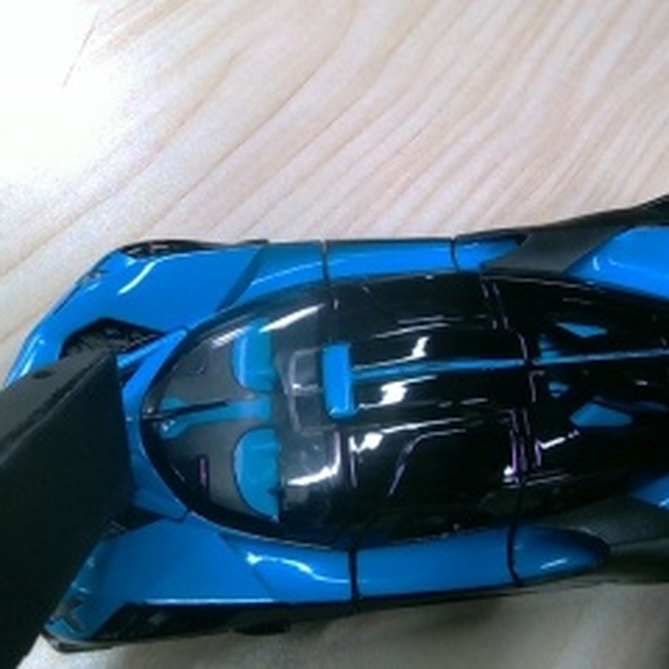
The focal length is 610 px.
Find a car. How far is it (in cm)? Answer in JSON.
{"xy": [413, 402], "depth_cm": 8.6}
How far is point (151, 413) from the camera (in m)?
0.094
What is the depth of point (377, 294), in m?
0.097
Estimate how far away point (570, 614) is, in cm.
10.8
